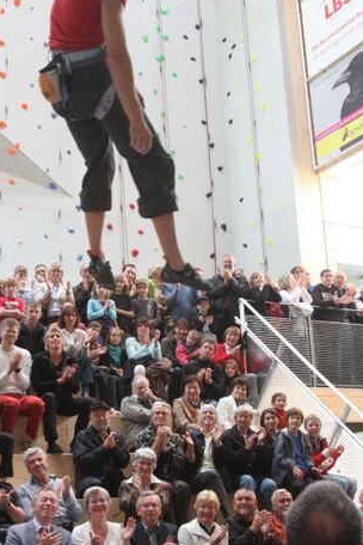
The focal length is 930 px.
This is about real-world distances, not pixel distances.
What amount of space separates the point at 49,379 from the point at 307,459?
6.71 ft

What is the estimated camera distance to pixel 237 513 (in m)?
5.92

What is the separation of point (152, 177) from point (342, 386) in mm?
6308

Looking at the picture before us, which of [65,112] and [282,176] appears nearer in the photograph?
[65,112]

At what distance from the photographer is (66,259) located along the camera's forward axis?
1129 centimetres

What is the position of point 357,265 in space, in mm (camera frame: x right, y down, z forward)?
(2687, -96, 14341)

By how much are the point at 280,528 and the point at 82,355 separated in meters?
2.19

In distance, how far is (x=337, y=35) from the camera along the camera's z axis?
12935 mm

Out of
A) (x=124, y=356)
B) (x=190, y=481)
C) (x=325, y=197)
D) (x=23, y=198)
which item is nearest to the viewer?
(x=190, y=481)

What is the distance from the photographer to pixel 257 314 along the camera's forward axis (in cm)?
859

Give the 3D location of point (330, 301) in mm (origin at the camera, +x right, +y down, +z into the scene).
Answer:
(1625, 323, 10247)

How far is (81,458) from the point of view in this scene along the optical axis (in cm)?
618

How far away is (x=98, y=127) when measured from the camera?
4.17 m

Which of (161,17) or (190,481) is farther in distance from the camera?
(161,17)

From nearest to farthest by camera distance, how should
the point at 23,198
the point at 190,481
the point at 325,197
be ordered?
the point at 190,481, the point at 23,198, the point at 325,197

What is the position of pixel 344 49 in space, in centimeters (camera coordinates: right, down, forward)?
(220, -300, 1280)

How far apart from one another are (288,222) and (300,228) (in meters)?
0.21

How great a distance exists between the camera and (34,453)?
551cm

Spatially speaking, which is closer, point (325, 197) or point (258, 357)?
point (258, 357)

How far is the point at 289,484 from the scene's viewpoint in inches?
262

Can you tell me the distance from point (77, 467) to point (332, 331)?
14.6 ft

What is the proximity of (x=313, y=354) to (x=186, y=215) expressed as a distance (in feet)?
10.6

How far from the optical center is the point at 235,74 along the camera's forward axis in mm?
13328
